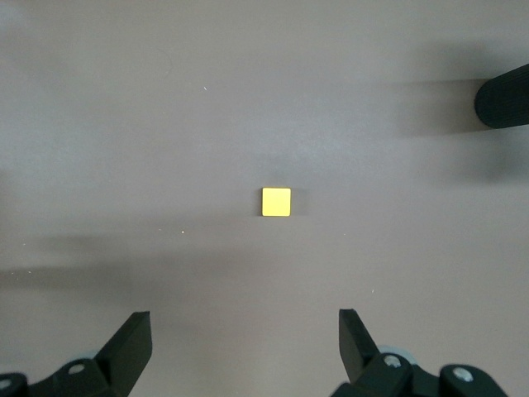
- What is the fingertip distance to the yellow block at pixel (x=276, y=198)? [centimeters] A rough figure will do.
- 41 cm.
